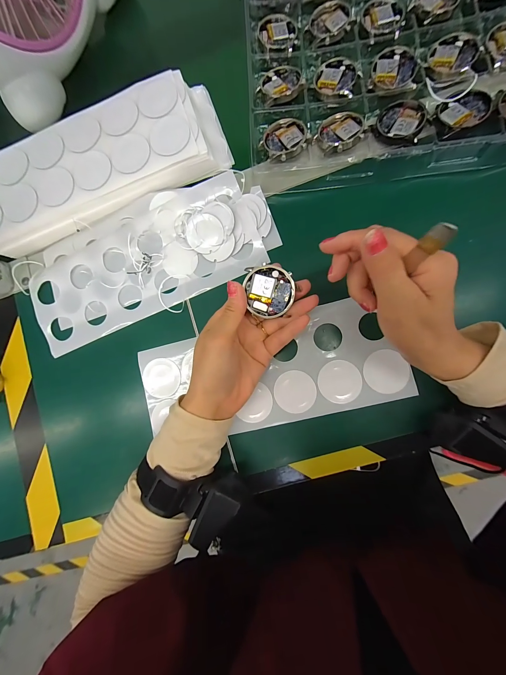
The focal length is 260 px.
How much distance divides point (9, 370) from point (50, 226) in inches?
7.14

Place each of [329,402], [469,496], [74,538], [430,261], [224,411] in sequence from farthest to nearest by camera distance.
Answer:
[469,496] → [74,538] → [329,402] → [224,411] → [430,261]

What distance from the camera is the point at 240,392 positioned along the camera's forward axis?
0.230 m

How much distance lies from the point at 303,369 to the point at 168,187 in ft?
0.840

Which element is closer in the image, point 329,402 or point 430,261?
point 430,261

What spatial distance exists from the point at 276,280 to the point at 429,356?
131 mm

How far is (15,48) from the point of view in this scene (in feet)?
0.887

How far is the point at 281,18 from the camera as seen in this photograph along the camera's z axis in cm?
29.7

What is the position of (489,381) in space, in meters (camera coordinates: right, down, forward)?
(0.169, 0.031, 0.184)

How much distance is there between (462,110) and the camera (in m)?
0.252

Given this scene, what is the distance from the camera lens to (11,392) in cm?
31.5

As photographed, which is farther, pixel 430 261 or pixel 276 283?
pixel 276 283

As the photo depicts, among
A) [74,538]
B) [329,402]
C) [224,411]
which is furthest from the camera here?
[74,538]

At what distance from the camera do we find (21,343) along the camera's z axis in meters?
0.317

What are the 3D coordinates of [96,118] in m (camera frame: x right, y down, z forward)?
(-0.173, -0.242, 0.284)

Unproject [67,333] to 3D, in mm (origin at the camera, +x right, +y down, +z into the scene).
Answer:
(-224, -5, 310)

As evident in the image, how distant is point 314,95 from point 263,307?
258 mm

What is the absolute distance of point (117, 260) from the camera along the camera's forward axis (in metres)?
0.297

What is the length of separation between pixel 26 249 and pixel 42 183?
8.1 cm

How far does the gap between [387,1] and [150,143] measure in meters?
0.305

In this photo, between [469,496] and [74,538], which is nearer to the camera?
[74,538]

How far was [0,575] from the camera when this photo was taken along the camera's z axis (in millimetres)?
1103

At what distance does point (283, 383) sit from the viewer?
269mm
